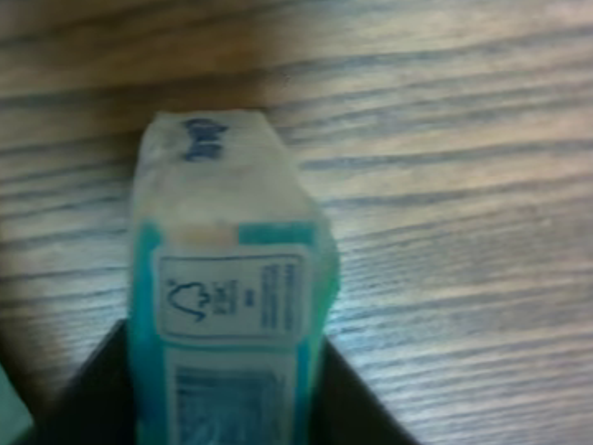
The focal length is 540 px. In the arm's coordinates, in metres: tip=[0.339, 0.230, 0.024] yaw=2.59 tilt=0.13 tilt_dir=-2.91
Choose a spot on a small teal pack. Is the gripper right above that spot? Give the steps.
Small teal pack: pixel (233, 241)
Where the gripper would land: (222, 265)
Error right in the picture ≈ -0.003 m
Error up in the picture ≈ 0.033 m
Picture right, in the arm's axes = (cos(yaw), sin(yaw)) = (cos(2.59), sin(2.59)) = (-0.852, 0.524)
Picture up, in the arm's axes = (-sin(yaw), cos(yaw)) = (-0.524, -0.852)
Move = error right × picture right + error up × picture up = -0.003 × (-0.852, 0.524) + 0.033 × (-0.524, -0.852) = (-0.015, -0.030) m
Goal = tip + move = (0.339, 0.230) + (-0.015, -0.030) = (0.324, 0.200) m
Distance to move = √((-0.015)² + (-0.030)²) = 0.034 m
Lined up (within 0.02 m)? 0.034 ≥ 0.02, so no
